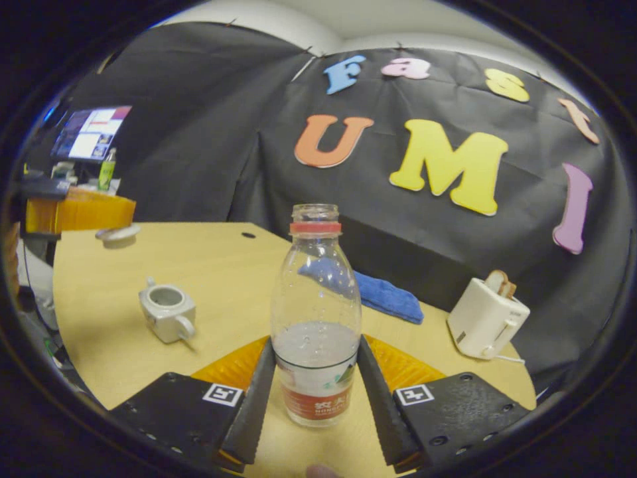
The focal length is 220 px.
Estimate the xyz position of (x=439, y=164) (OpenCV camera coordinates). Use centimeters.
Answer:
(39.4, -27.7, 57.6)

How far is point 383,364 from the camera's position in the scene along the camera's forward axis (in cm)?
9.4

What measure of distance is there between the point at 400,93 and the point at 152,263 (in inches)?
42.98

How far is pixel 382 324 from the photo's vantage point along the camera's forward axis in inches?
16.73

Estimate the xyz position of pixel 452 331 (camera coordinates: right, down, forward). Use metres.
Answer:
(0.343, 0.266, 0.415)

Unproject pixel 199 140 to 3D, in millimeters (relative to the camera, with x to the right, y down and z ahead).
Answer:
(-627, -593, 881)

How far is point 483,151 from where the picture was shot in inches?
18.93

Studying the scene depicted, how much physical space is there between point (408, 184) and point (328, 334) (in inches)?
25.97

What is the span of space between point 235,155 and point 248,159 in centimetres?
8.0

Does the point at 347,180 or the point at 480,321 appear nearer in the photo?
the point at 480,321

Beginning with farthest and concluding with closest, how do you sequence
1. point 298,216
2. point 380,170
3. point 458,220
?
point 380,170 → point 458,220 → point 298,216

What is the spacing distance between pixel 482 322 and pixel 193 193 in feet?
4.301

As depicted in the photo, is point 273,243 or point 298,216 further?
point 273,243

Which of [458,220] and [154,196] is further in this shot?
[154,196]

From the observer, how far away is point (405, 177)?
0.643 m

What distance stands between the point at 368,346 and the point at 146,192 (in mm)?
1183

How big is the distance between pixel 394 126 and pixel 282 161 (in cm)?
53.5

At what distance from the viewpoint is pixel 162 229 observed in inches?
22.99

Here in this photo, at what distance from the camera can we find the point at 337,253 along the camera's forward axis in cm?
12.2

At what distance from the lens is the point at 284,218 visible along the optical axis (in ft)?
2.960

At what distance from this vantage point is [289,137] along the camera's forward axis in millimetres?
944

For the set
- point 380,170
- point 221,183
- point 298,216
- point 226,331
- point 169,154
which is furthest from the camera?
point 221,183

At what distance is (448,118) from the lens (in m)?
0.547
